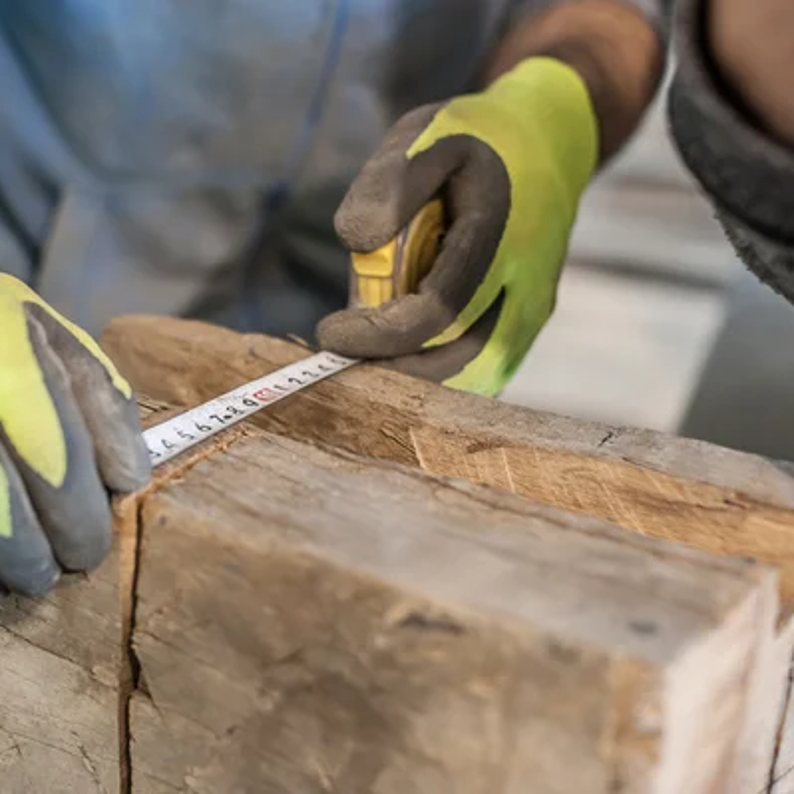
- Quick one: depth of the tape measure seen at <287, 381>?
- Approximately 93.0 cm.
